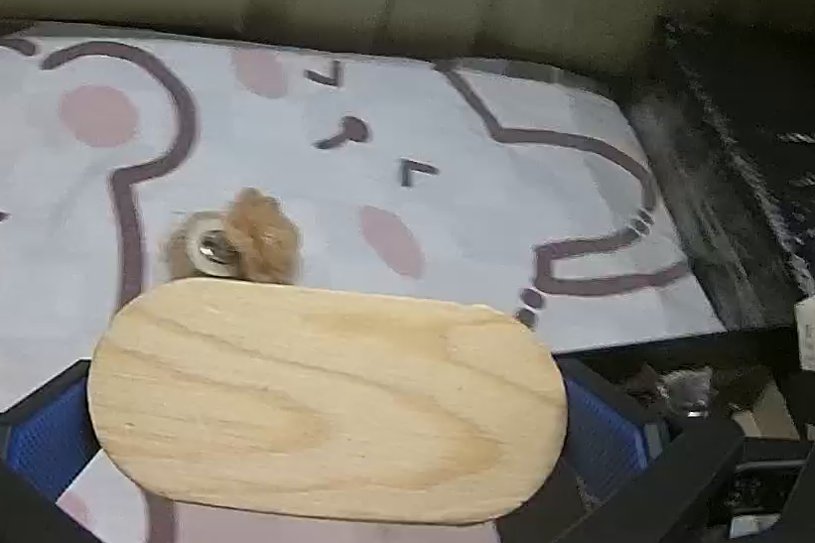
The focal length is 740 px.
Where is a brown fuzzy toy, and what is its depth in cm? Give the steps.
Location: (249, 242)
Edge pixels: (175, 231), (298, 237)
Size in pixels = √((298 - 175)² + (237 - 231)²) = 123 px
True size ≈ 5.8 cm
Distance = focal length × true size / size in pixels = 740 × 5.8 / 123 = 34.9 cm
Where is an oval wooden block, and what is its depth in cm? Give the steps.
Location: (271, 399)
Edge pixels: (315, 517), (337, 291)
Size in pixels = √((337 - 315)² + (517 - 291)²) = 227 px
True size ≈ 4.0 cm
Distance = focal length × true size / size in pixels = 740 × 4.0 / 227 = 13.0 cm
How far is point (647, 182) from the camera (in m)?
0.479
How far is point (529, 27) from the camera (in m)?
0.500
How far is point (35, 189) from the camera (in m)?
0.355
